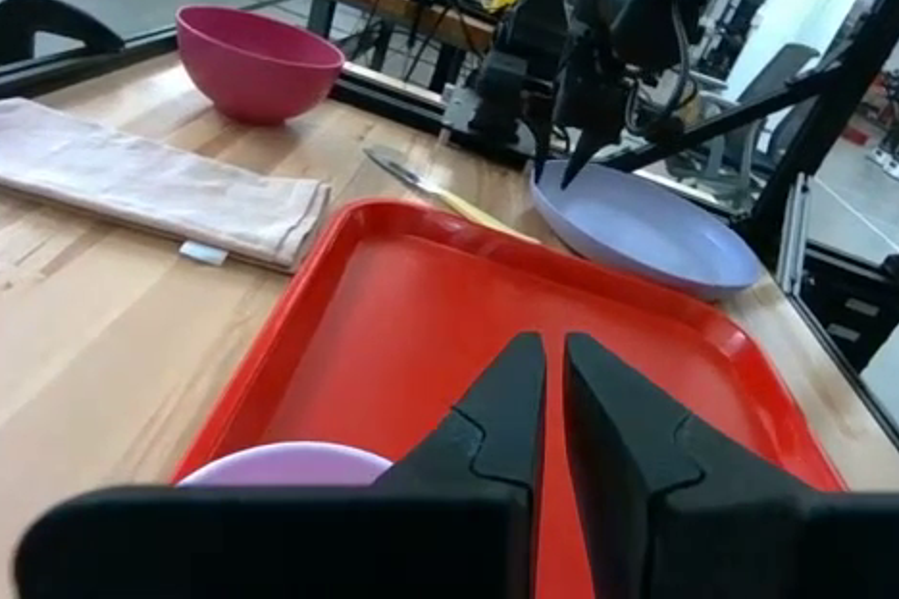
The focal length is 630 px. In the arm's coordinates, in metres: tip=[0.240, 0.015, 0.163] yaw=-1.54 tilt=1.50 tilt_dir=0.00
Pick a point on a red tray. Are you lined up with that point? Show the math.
Red tray: at (418, 287)
Going straight down, the gripper lands: below the picture
Gap right in the picture: about -0.023 m
Gap up in the picture: about 0.304 m
Picture right, in the arm's axes = (cos(yaw), sin(yaw)) = (cos(-1.54), sin(-1.54)) = (0.031, -1.000)
Picture up, in the arm's axes = (-sin(yaw), cos(yaw)) = (1.000, 0.031)
Move = gap right * picture right + gap up * picture up = -0.023 * (0.031, -1.000) + 0.304 * (1.000, 0.031) = (0.303, 0.032) m
New position = tip + move = (0.240, 0.015) + (0.303, 0.032) = (0.543, 0.047) m
Distance to move = sqrt(0.303^2 + 0.032^2) = 0.305 m
Lined up (within 0.02 m)? 0.305 >= 0.02, so no
